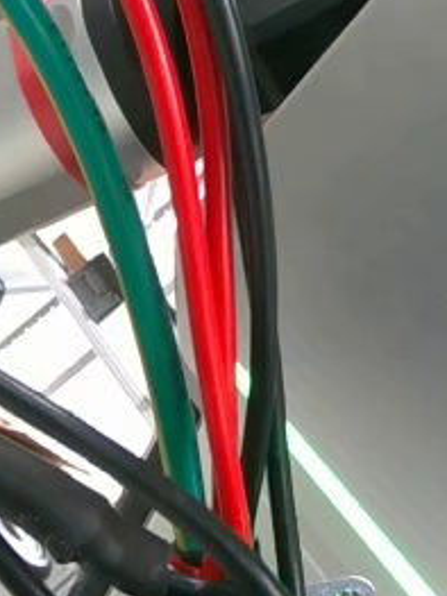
Point (389, 322) lies at roughly twenty centimetres from the camera.
The distance of point (389, 322) from point (373, 137) is about five centimetres.
The distance of point (364, 50) from point (302, 270) is about six centimetres.
Of the two, point (364, 50) and point (361, 429), the farther is point (364, 50).
Point (439, 359) sits eighteen centimetres from the camera.
From where the picture was taken, point (302, 270) is about twenty-two centimetres away.
The camera is separated from point (307, 313) by twenty-one centimetres.
